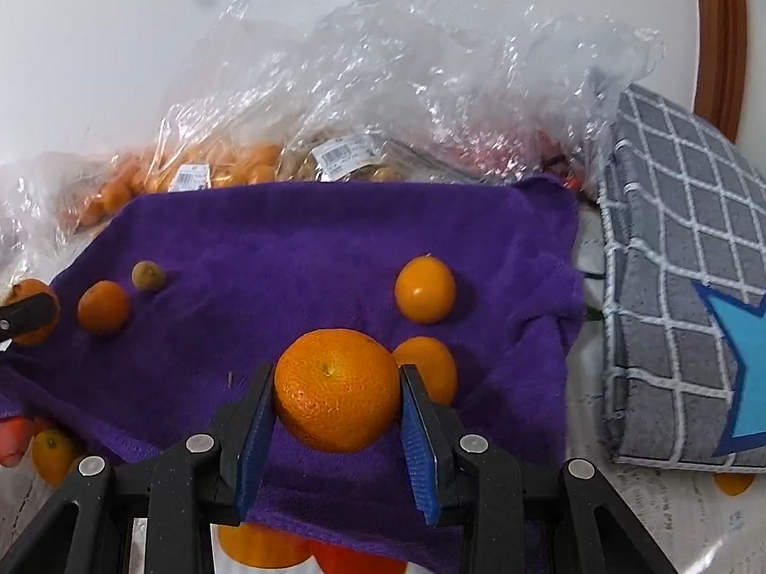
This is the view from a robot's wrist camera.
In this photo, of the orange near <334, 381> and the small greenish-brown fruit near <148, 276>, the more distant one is the small greenish-brown fruit.
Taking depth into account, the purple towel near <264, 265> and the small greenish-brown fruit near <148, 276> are 3.4in apart.
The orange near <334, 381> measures 1.4in across.
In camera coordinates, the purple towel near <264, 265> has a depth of 9.8in.
